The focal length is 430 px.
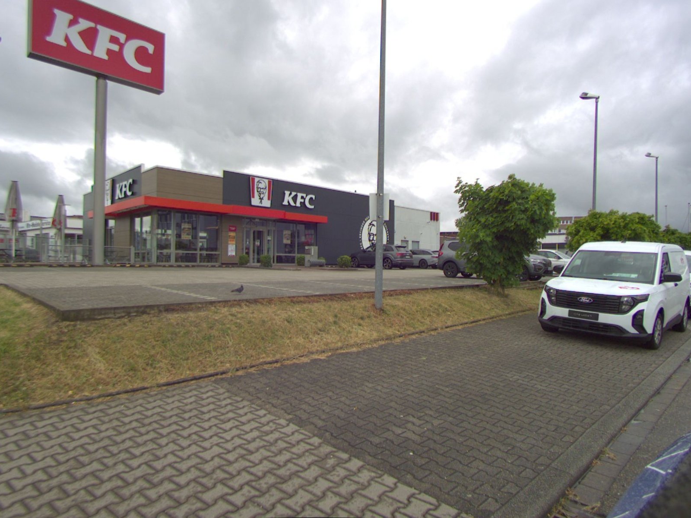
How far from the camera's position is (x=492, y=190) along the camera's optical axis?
11643 millimetres

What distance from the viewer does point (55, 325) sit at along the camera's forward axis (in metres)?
4.79

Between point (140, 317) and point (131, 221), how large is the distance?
22.8 m

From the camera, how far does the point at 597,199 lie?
1802cm

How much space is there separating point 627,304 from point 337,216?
2607cm

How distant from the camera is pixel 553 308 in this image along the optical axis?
26.0ft

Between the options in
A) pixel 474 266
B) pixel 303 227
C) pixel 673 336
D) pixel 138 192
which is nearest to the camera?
pixel 673 336

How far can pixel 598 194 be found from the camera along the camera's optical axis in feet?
59.3

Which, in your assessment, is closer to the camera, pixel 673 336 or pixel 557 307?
pixel 557 307

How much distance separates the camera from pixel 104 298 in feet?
22.7

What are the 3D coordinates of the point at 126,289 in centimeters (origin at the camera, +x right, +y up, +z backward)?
(-445, -60, -843)

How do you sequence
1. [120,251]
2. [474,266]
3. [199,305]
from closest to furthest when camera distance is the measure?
[199,305]
[474,266]
[120,251]

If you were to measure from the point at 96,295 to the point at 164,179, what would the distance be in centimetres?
1718

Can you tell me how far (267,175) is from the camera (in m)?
27.9

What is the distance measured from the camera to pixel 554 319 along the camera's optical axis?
7942 mm

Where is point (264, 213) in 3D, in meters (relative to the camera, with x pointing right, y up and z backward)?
(-5.10, 2.75, -26.61)

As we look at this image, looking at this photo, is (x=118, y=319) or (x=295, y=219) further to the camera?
(x=295, y=219)

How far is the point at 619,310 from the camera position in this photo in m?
7.23

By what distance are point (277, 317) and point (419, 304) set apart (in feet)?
12.1

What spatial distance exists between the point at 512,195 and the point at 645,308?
4508 mm

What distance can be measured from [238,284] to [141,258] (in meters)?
16.7

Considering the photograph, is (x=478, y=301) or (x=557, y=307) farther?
(x=478, y=301)

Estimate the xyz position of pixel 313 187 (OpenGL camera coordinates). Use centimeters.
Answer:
(-238, 501, -3085)
